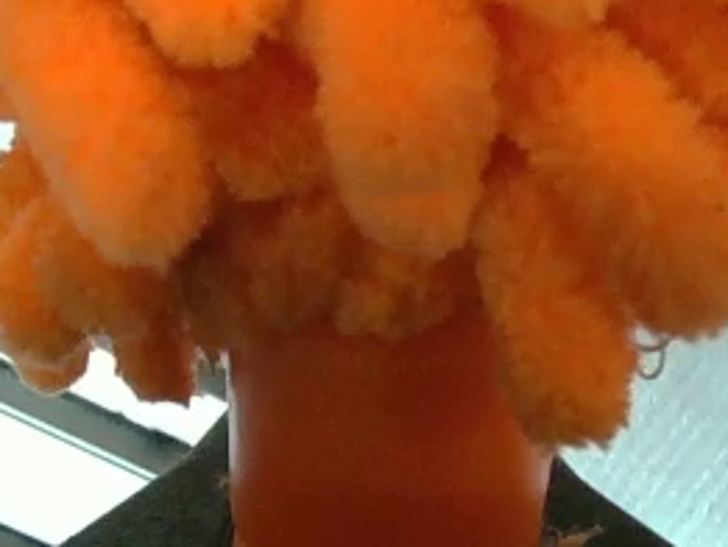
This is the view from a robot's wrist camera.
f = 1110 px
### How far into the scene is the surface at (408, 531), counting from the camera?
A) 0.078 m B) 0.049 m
A

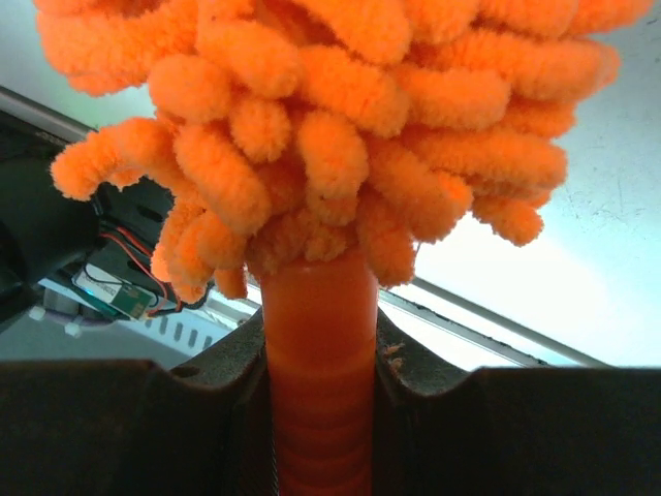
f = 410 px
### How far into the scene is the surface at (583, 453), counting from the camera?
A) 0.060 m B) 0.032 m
B

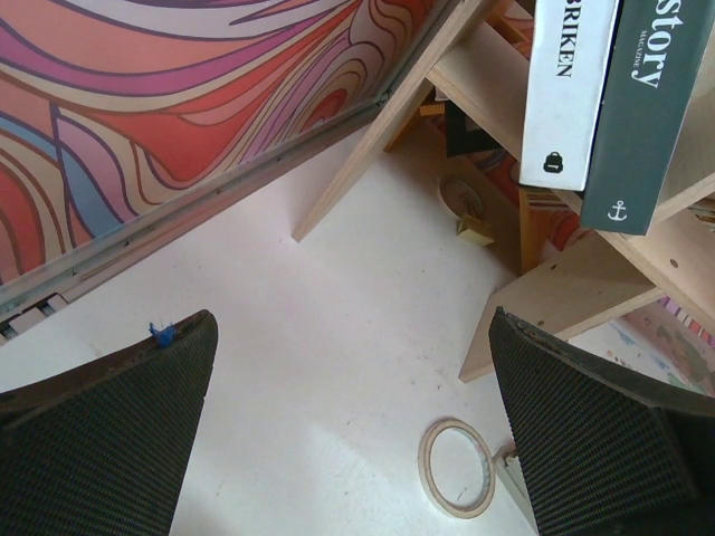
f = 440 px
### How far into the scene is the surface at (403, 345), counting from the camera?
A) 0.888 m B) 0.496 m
B

